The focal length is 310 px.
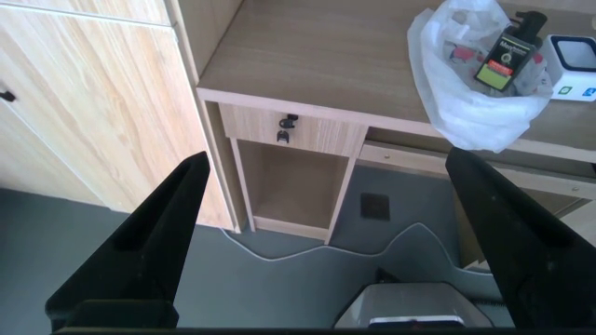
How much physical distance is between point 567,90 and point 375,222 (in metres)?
0.688

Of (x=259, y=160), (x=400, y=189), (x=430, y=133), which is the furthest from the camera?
(x=400, y=189)

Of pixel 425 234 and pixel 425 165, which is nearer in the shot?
pixel 425 165

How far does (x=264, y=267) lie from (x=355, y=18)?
0.768m

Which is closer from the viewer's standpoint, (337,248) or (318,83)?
(318,83)

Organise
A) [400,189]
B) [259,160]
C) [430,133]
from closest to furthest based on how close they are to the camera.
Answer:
[430,133] < [259,160] < [400,189]

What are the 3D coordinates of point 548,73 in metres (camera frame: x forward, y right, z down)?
(0.545, 0.445, -0.179)

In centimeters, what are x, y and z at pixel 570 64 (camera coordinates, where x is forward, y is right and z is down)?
(52.9, 46.8, -18.9)

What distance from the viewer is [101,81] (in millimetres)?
531

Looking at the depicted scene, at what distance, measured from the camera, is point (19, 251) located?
1.005 m

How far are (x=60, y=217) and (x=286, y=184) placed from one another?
802 millimetres

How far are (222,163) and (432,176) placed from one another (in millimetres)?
906

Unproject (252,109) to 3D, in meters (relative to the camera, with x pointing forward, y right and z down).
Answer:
(0.539, -0.079, -0.114)

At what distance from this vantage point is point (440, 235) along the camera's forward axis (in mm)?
1097

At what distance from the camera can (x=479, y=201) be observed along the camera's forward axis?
0.108 metres

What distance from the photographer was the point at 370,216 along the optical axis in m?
1.128

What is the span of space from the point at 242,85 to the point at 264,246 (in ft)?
2.166

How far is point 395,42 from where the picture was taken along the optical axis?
62.0cm

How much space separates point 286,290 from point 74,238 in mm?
739

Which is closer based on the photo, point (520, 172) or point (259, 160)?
point (520, 172)

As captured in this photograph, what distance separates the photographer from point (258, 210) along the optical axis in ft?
3.245

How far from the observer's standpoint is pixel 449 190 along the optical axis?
1.218 metres

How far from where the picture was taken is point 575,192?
59.5 centimetres
